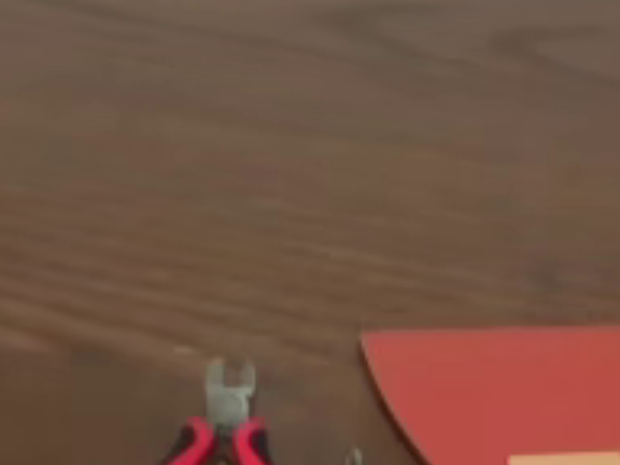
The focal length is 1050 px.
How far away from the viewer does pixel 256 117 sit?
1.488ft

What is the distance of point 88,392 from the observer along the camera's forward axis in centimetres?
32.5

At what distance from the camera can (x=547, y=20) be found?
0.548m

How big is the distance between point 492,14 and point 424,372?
27.7cm

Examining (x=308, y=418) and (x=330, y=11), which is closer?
(x=308, y=418)

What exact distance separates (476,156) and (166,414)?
0.186m

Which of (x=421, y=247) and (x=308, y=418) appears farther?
(x=421, y=247)

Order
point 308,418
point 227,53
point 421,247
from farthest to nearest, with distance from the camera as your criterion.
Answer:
1. point 227,53
2. point 421,247
3. point 308,418

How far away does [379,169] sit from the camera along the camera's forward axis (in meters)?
0.430

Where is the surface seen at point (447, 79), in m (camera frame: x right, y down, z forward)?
(0.064, -0.073, 0.491)

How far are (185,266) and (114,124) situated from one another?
0.316 ft

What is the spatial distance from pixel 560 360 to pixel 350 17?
0.253 metres

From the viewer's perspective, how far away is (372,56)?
0.503 m

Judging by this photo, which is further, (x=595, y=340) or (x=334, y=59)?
(x=334, y=59)

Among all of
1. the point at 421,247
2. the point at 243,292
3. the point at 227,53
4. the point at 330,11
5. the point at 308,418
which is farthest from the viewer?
the point at 330,11

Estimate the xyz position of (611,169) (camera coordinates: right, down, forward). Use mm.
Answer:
(127, -27, 443)

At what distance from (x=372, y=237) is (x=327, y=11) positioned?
7.22 inches

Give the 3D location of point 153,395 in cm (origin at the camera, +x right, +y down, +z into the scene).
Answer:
(-4.8, 4.9, 32.7)

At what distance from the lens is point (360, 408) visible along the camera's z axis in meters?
0.329

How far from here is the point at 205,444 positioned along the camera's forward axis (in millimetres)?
302

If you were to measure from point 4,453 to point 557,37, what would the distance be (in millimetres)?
351

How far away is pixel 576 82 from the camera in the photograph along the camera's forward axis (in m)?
0.497

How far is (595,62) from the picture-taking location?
1.684 feet
